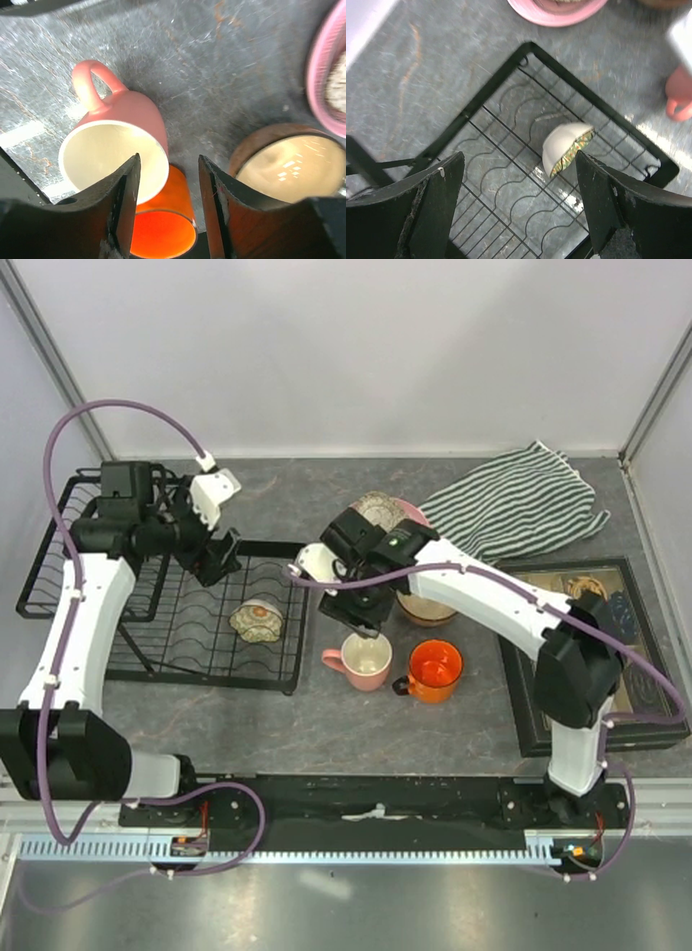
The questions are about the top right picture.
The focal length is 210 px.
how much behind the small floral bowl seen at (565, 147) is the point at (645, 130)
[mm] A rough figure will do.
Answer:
74 millimeters
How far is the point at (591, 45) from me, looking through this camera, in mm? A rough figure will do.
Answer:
369 millimeters
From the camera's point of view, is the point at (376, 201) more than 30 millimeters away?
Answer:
Yes
